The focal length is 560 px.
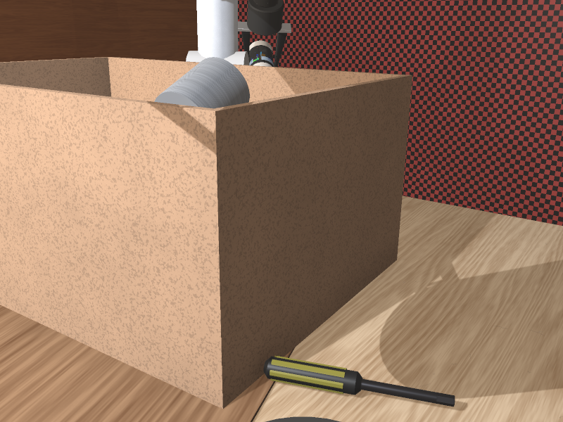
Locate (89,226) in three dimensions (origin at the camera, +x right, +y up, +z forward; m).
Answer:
(-0.119, -0.009, 0.345)

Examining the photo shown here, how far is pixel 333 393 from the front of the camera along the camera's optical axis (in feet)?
1.112

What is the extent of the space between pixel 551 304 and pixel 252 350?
26.2 cm

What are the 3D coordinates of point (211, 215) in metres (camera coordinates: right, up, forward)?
(-0.036, -0.002, 0.286)

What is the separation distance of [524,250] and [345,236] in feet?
0.793

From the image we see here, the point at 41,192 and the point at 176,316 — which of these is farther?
the point at 41,192

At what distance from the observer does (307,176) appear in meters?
0.353

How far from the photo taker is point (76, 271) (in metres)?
0.366

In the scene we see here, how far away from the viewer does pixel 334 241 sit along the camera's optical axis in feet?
1.327

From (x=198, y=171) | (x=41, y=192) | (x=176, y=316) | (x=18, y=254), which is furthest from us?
(x=18, y=254)

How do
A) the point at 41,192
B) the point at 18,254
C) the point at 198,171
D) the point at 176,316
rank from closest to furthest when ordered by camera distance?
the point at 198,171 → the point at 176,316 → the point at 41,192 → the point at 18,254

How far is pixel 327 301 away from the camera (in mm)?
413

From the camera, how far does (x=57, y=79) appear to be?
0.611 m

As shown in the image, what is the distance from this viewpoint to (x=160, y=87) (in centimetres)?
62.8

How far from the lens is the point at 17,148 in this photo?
14.41 inches

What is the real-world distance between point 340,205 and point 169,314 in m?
0.147

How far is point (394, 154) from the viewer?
1.548 ft

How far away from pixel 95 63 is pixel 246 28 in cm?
43.5

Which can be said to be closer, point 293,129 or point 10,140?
point 293,129

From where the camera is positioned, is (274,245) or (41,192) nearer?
(274,245)

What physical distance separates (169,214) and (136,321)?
0.272 ft

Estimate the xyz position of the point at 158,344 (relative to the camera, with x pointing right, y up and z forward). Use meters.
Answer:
(-0.074, -0.081, 0.338)

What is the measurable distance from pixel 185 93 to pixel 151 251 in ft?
0.457
